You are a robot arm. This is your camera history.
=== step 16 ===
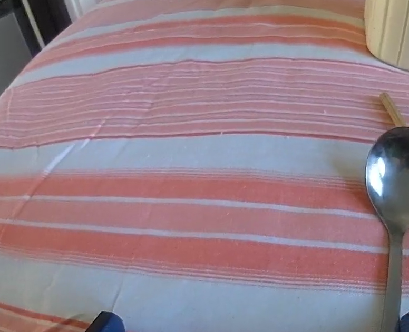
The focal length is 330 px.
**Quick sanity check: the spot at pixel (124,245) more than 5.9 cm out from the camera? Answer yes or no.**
yes

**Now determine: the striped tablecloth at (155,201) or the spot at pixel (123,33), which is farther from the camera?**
spot at pixel (123,33)

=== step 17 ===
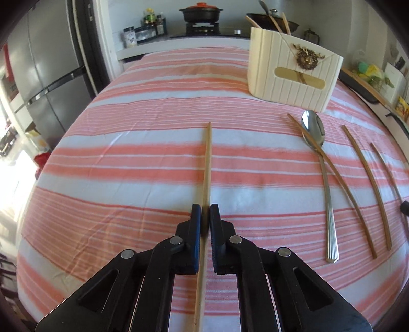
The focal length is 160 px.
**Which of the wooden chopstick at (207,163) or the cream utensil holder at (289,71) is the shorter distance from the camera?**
wooden chopstick

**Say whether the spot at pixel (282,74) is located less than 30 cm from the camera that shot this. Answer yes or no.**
yes

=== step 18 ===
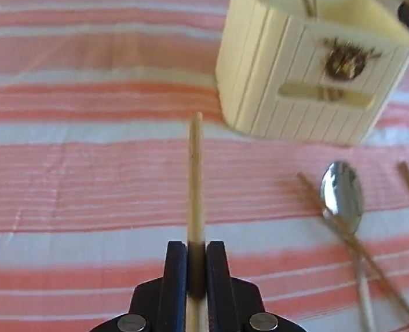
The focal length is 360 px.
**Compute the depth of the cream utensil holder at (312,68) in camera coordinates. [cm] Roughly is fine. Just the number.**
27

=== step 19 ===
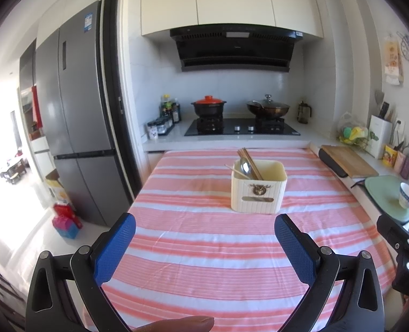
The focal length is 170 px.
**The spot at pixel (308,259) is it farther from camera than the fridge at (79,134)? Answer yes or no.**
no

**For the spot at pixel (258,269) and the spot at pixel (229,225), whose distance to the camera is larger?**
spot at pixel (229,225)

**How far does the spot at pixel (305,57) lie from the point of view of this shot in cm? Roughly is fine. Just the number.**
101

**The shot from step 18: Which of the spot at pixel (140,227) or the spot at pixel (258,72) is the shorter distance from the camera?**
spot at pixel (140,227)

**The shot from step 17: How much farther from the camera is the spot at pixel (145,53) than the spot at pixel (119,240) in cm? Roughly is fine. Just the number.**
42

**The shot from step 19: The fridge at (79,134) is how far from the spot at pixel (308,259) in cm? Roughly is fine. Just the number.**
127

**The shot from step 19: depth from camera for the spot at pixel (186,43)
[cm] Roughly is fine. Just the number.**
95

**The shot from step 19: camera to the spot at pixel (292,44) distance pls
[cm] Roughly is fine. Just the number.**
87

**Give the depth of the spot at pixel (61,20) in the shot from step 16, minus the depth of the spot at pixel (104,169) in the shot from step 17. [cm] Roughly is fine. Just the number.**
51

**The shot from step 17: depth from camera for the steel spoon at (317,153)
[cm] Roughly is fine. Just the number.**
16

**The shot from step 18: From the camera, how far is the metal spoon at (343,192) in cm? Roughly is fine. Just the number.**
28

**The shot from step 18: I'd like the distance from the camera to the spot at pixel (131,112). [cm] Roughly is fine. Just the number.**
32

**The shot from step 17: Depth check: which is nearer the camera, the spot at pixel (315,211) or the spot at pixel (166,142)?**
spot at pixel (315,211)

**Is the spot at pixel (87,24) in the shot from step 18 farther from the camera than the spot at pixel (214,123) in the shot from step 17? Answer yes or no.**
yes

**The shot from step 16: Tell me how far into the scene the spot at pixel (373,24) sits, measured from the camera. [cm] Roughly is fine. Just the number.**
20

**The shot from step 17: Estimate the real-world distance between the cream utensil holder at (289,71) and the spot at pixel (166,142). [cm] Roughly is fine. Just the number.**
21

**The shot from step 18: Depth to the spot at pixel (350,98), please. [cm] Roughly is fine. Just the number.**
30

